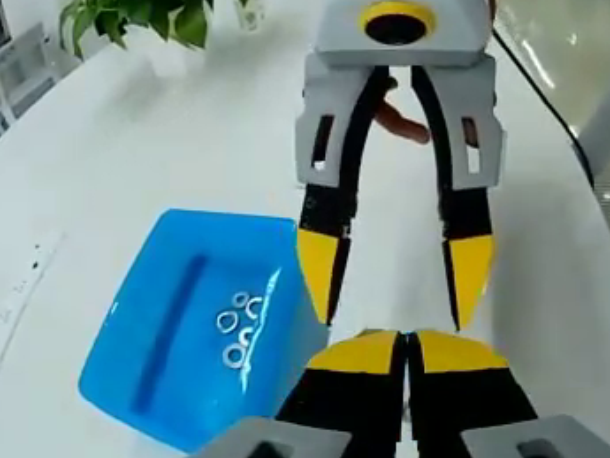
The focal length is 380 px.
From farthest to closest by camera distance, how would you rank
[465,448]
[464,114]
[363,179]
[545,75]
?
[545,75] > [363,179] > [464,114] > [465,448]

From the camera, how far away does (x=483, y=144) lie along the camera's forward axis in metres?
0.152

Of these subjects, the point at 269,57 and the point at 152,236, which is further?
the point at 269,57

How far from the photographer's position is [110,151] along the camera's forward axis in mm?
505

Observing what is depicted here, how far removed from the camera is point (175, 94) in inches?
23.26

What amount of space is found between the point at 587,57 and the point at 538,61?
1.553 ft

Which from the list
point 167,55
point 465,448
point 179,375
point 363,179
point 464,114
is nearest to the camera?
point 465,448

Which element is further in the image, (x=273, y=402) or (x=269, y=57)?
(x=269, y=57)

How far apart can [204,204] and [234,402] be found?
0.685ft

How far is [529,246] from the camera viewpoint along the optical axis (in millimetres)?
257

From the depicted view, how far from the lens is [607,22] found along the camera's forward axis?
7.705 feet

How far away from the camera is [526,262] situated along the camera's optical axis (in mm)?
249

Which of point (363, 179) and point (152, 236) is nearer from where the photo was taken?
point (152, 236)

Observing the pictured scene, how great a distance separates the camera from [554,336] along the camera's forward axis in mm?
205

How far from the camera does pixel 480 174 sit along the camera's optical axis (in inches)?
6.06

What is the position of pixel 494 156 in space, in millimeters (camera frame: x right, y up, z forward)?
(86, 32, 152)

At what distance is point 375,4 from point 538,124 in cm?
34.7

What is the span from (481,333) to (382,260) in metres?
0.096

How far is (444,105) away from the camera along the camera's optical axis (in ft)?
0.505

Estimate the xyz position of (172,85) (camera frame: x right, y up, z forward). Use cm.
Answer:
(-25.7, 24.5, 62.4)

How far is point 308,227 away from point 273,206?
0.590ft

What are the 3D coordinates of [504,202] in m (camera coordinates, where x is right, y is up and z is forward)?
(0.173, 0.020, 0.293)

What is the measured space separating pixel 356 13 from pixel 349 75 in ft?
0.176
